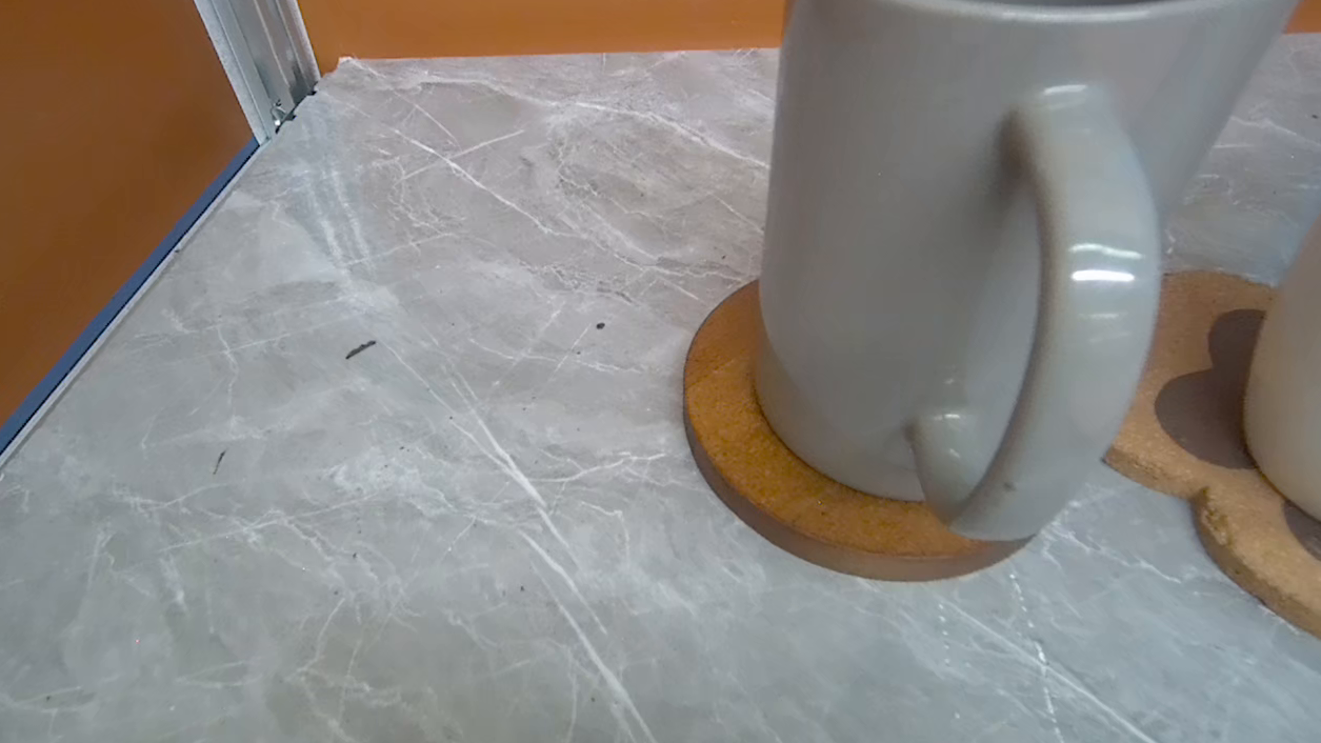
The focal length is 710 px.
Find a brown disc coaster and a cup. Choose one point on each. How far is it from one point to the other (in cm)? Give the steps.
Brown disc coaster: at (866, 535), depth ~ 18.0 cm
Cup: at (1063, 93), depth ~ 10.4 cm
Difference in the image plane ~ 7.5 cm
Depth difference = 18.0 - 10.4 = 7.6 cm
Distance = sqrt(difference in the image plane**2 + depth difference**2) = sqrt(7.5**2 + 7.6**2) = 10.7 cm
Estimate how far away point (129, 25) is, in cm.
36.4
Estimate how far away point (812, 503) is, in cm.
18.6
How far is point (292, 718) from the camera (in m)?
0.176
